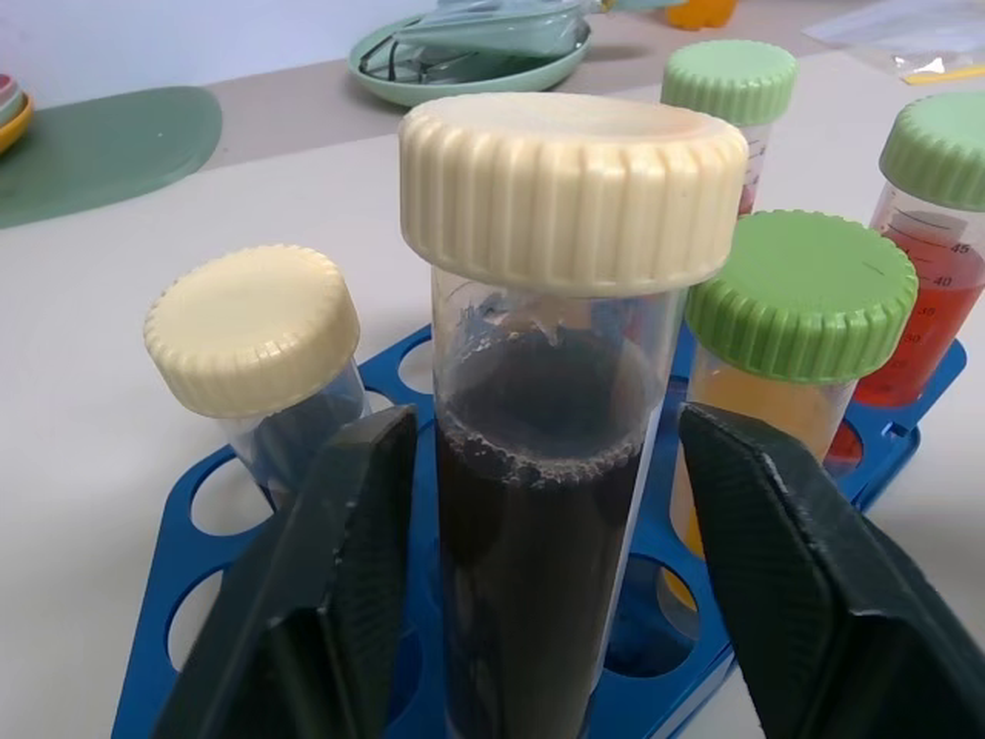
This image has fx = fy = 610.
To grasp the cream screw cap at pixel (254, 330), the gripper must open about 3.3 cm.
